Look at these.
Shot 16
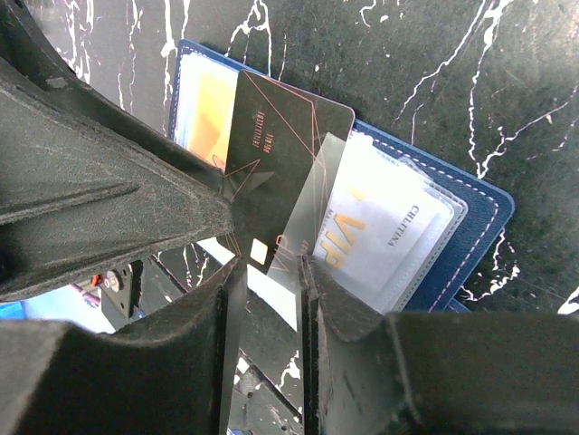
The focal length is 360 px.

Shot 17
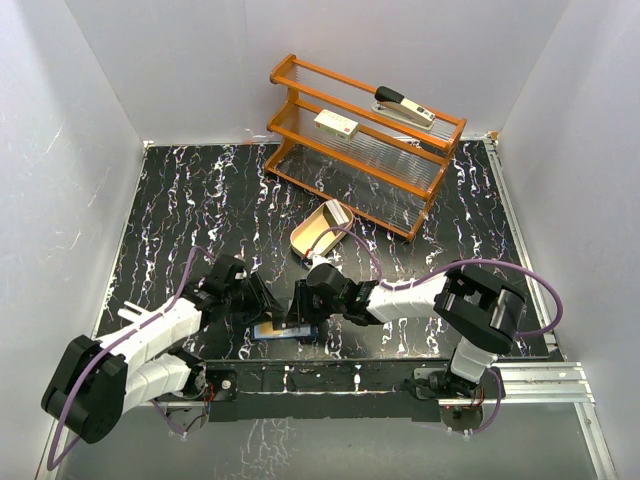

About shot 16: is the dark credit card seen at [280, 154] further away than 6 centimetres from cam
Yes.
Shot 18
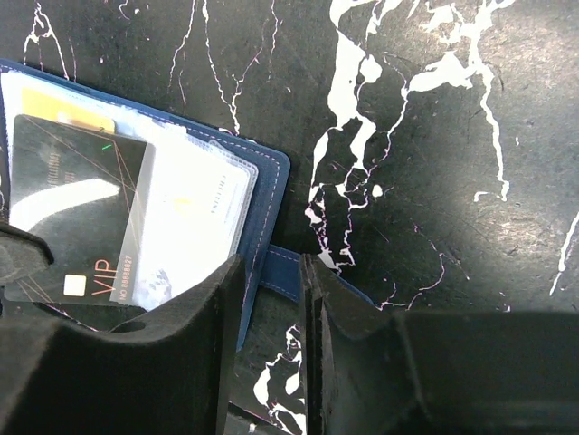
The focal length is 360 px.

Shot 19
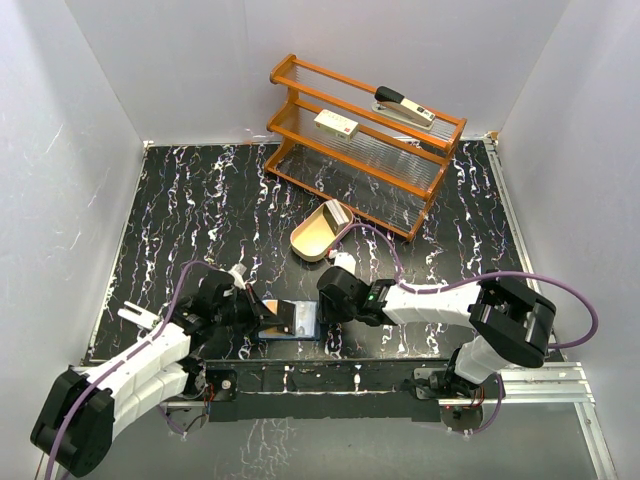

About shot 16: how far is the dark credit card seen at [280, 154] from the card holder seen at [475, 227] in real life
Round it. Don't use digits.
Eight centimetres.
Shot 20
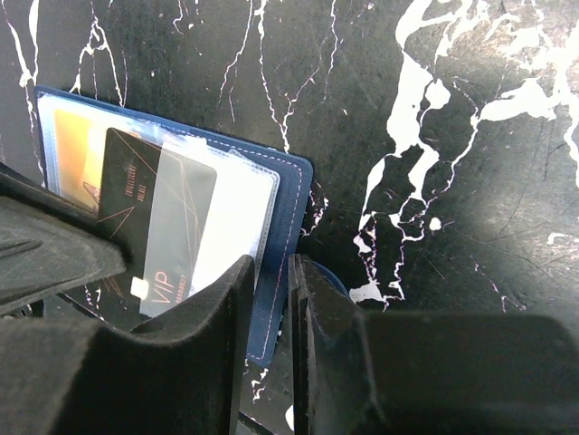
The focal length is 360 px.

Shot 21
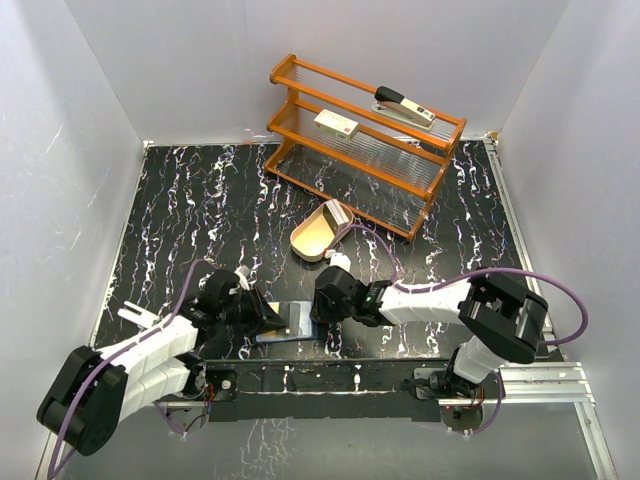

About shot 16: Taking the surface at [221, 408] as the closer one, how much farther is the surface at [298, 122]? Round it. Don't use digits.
Five centimetres.
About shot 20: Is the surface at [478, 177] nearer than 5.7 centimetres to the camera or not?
No.
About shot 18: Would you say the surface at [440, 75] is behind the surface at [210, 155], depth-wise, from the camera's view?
No.
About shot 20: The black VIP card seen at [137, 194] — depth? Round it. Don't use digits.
Seventeen centimetres.
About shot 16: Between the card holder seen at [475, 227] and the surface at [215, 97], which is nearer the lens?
The card holder seen at [475, 227].
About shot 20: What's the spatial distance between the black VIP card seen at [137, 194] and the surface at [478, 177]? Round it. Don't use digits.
Fourteen centimetres.
